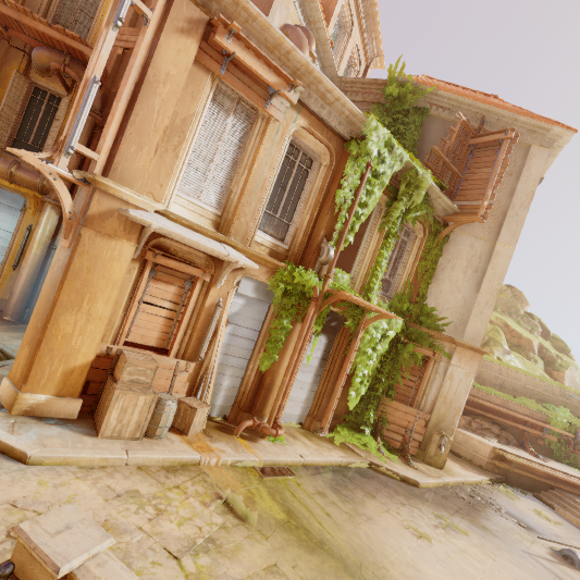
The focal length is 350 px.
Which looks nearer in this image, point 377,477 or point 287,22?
point 377,477

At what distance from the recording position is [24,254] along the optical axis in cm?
1155

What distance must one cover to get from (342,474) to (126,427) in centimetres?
573

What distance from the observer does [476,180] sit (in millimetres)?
12964

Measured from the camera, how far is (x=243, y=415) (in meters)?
9.41

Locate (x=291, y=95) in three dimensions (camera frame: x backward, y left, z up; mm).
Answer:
(-8194, -4, 4502)

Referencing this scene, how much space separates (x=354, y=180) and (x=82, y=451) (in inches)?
347

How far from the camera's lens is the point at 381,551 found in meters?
6.48

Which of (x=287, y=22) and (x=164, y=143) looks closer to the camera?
(x=164, y=143)

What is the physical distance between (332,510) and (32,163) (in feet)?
28.1

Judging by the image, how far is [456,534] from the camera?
27.2 ft

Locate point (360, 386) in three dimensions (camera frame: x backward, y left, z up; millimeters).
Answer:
(-11852, -2370, -3300)

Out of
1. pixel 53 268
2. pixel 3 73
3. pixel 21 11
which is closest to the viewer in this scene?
pixel 53 268

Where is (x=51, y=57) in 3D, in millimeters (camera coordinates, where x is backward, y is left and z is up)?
(-10601, 7383, 7181)

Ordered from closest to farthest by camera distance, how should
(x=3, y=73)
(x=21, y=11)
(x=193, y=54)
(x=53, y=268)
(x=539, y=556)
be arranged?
1. (x=53, y=268)
2. (x=193, y=54)
3. (x=539, y=556)
4. (x=21, y=11)
5. (x=3, y=73)

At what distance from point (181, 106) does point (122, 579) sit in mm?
7656

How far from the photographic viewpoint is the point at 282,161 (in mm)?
9029

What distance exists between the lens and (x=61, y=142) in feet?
19.1

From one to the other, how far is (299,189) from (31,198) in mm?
9235

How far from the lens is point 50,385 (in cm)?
629

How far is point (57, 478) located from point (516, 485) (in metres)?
16.8

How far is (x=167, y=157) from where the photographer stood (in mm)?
7191

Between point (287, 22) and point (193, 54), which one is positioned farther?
point (287, 22)
